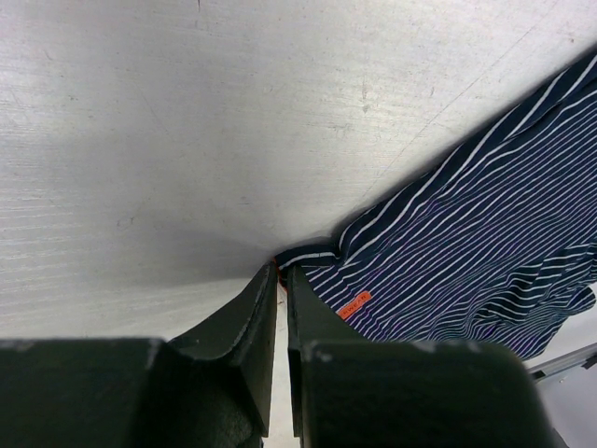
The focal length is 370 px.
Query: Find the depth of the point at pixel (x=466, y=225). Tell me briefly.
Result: Looks like 178 millimetres.
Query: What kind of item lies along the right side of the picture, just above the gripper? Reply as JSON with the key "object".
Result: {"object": "striped cloth"}
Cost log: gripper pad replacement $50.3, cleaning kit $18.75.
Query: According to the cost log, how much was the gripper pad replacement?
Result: The gripper pad replacement cost $50.3.
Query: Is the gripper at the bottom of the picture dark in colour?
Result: Yes, it's dark.
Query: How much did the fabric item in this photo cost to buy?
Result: I can't tell what it cost from a photo.
